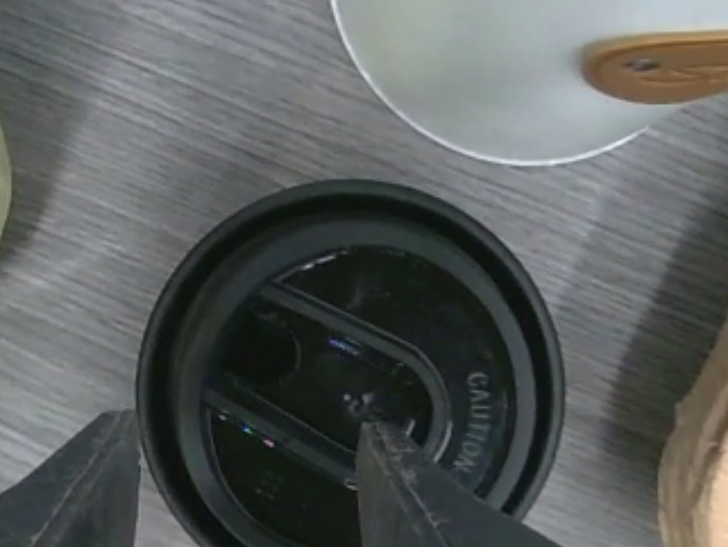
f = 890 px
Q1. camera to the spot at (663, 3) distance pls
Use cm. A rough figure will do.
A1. ~14cm

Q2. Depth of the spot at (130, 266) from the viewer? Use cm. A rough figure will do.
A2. ~22cm

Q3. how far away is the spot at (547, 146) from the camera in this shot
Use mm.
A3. ~225mm

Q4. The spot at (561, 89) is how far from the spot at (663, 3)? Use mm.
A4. ~41mm

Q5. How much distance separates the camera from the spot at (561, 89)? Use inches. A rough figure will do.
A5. ~7in

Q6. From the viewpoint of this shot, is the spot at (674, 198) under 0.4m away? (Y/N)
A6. Y

